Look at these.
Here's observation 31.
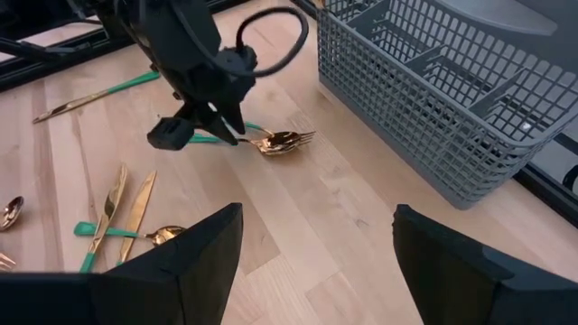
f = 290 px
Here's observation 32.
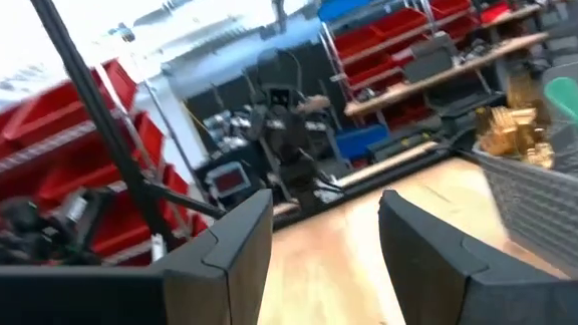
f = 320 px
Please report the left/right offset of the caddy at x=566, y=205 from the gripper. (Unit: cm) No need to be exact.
25 centimeters to the right
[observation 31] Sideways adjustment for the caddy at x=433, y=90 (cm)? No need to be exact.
13 centimeters to the right
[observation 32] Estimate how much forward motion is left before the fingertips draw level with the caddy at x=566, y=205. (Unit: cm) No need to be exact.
around 17 centimeters
